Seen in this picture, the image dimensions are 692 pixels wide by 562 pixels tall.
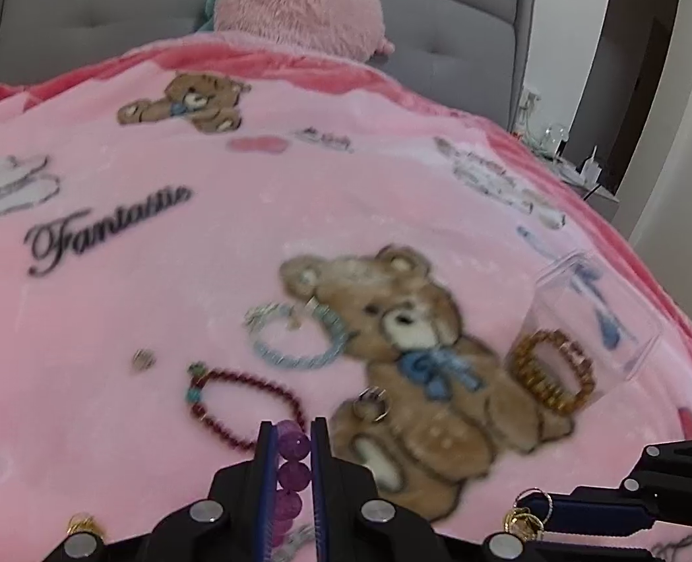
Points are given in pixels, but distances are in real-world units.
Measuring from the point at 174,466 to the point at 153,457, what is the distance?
0.47 inches

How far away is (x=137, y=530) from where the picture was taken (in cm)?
13.5

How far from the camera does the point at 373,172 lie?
0.49 meters

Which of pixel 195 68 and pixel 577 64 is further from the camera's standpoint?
pixel 577 64

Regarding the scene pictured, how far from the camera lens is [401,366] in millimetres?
255

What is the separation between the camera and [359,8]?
0.80m

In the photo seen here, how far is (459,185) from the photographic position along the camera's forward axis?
0.53 metres

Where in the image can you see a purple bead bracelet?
(291, 475)

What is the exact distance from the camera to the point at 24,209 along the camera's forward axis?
270 millimetres

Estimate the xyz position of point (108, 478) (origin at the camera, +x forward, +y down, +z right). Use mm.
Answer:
(150, 91, -111)

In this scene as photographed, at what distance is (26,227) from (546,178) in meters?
0.86

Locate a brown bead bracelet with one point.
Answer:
(552, 370)

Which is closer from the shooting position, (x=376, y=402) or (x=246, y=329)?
(x=376, y=402)

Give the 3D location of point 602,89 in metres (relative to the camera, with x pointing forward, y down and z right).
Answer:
(2.954, -1.883, 2.448)

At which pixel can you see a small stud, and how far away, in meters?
[143, 360], 0.210 meters

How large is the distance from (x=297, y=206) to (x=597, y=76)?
394.6cm

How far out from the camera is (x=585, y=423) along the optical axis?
256 millimetres

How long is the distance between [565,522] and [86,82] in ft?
2.59

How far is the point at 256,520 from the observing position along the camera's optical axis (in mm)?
71

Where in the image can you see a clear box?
(588, 324)

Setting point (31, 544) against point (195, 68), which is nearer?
point (31, 544)
